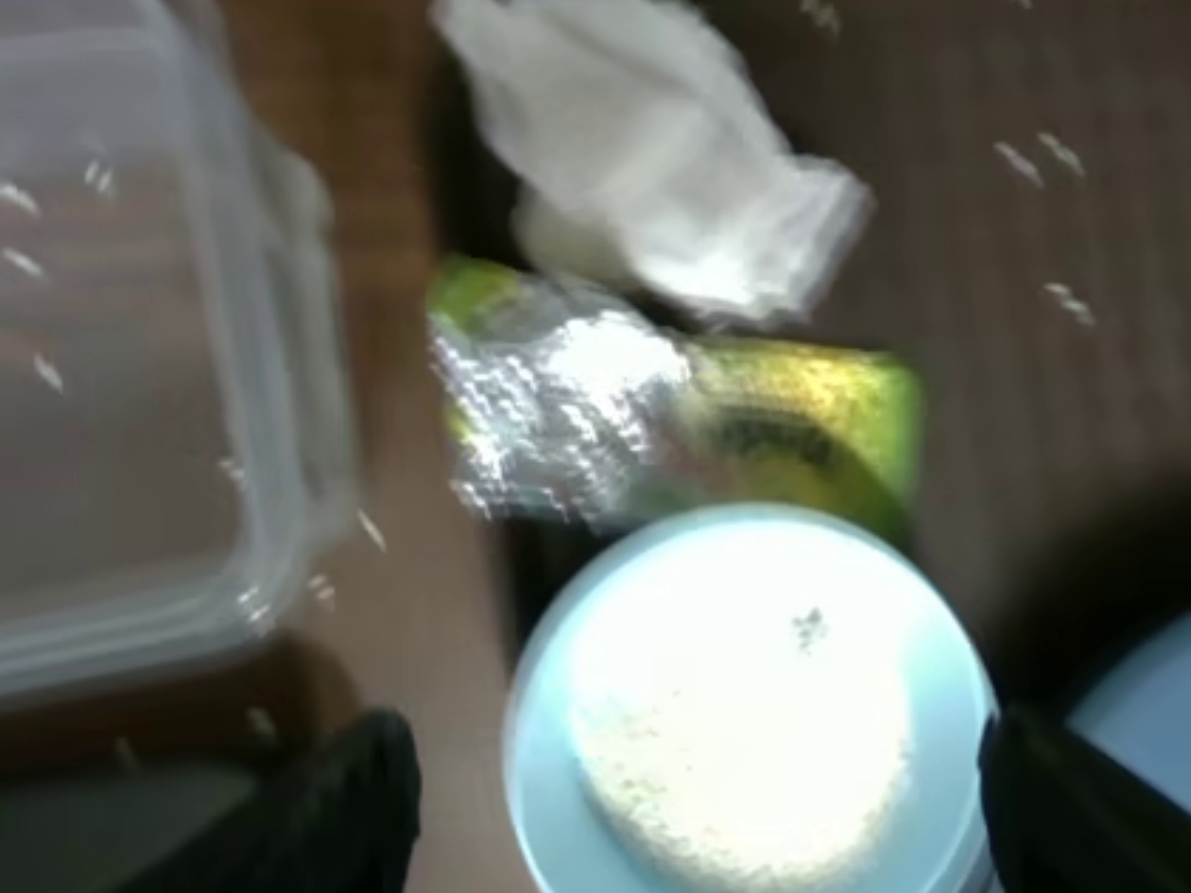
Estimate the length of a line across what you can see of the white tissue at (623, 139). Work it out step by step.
Physical span: about 7.6 cm
Edges: (519, 238), (726, 44)
Span in pixels = sqrt((726 - 519)^2 + (238 - 44)^2) = 284 px
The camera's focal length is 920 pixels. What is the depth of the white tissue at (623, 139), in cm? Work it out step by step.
Depth = focal length * physical span / span in pixels = 920 * 7.6 / 284 = 24.6 cm
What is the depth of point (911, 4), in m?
0.274
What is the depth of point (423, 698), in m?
0.259
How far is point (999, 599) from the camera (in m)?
0.276
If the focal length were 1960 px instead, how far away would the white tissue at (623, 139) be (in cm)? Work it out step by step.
Depth = focal length * physical span / span in pixels = 1960 * 7.6 / 284 = 52.5 cm
